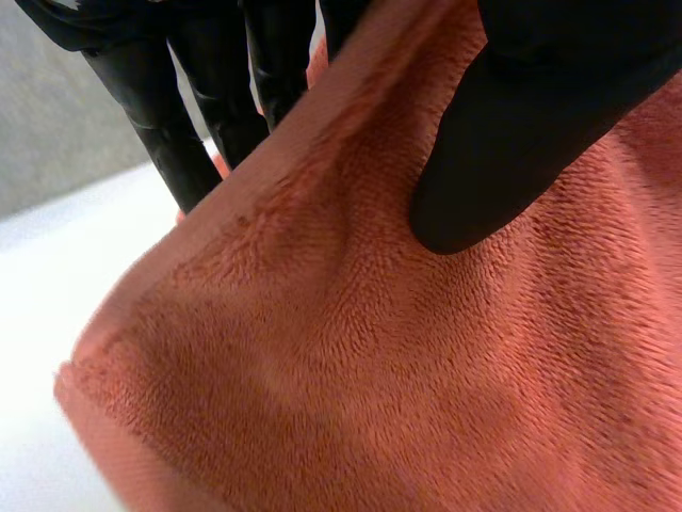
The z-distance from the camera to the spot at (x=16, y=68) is 49 cm.
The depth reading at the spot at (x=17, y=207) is 53 cm.
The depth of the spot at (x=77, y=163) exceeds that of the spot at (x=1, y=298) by 27 cm.
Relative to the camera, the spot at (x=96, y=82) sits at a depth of 54 cm.
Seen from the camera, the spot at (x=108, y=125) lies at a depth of 56 cm.
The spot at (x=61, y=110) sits 52 cm from the camera.
